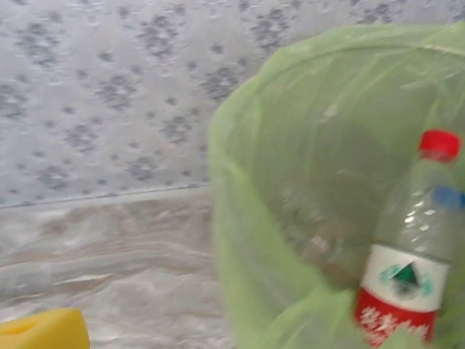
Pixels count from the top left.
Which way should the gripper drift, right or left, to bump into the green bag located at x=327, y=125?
Right

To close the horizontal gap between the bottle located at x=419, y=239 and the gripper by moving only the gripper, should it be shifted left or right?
Right

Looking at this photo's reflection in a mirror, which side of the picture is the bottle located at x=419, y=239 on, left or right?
Left

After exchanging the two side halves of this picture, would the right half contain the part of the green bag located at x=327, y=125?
No

